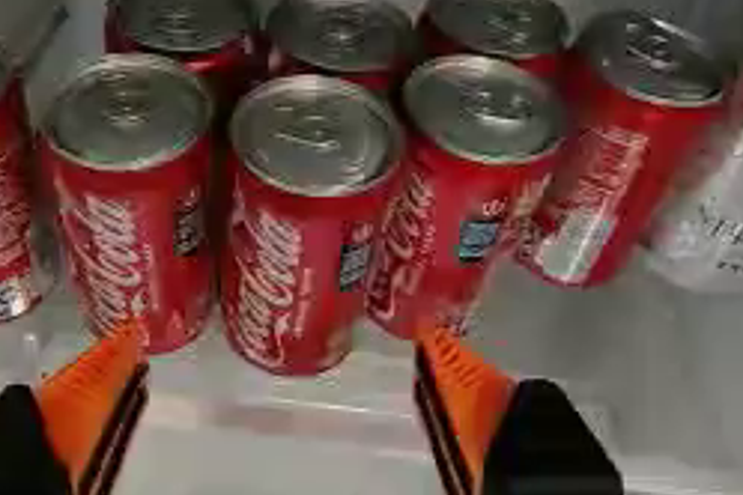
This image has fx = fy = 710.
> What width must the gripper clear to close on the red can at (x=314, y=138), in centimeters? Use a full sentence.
The physical width of the red can at (x=314, y=138) comes out to 4.4 cm.
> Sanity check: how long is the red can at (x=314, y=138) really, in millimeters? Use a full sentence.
Measured along its longest side, the red can at (x=314, y=138) is about 108 mm.
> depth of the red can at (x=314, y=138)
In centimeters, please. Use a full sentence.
The camera is separated from the red can at (x=314, y=138) by 21.8 cm.
